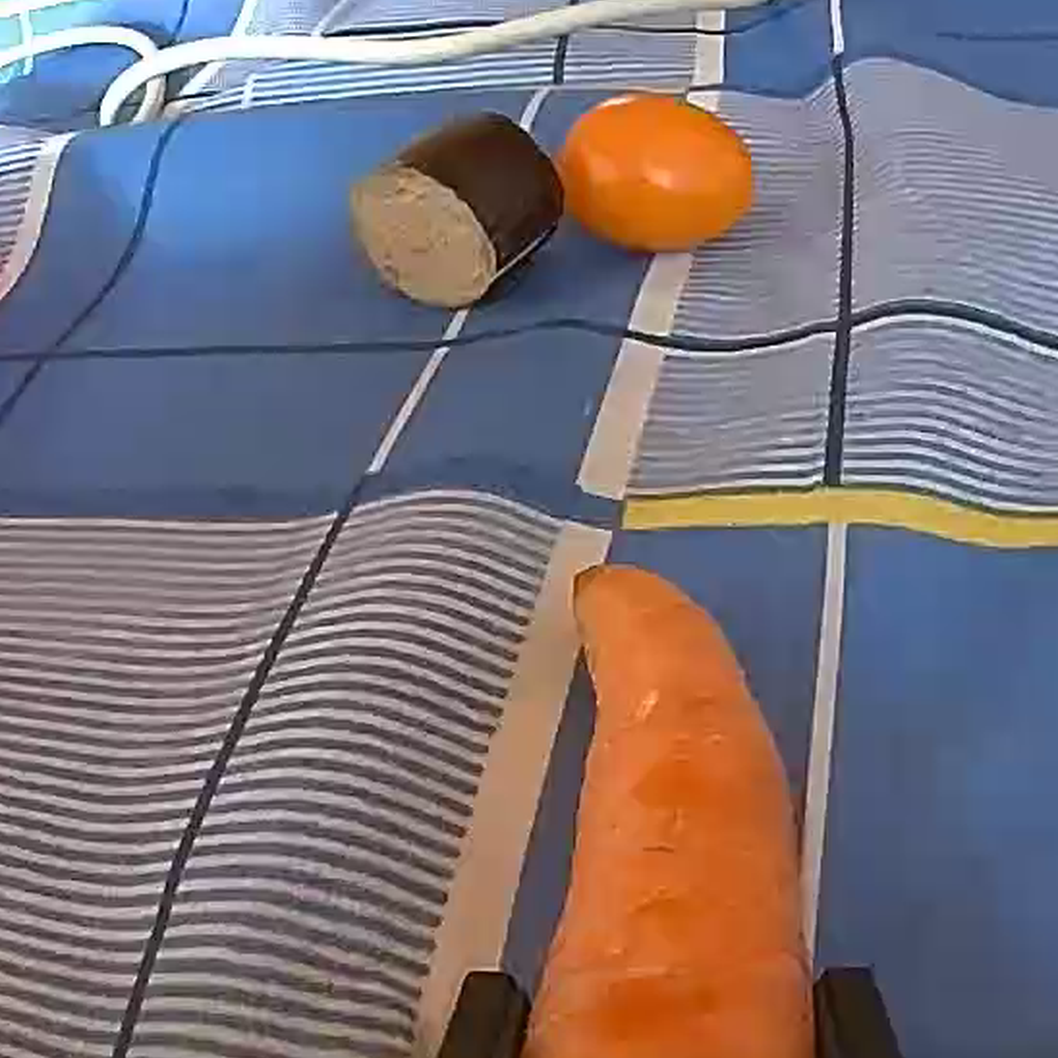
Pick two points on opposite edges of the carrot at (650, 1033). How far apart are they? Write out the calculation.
Real size ≈ 2.7 cm
Edges: (529, 1024), (814, 1046)
Size in the image = √((814 - 529)² + (1046 - 1024)²) = 286 px
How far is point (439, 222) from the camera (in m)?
0.213
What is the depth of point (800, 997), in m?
0.111
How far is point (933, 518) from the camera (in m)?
0.177
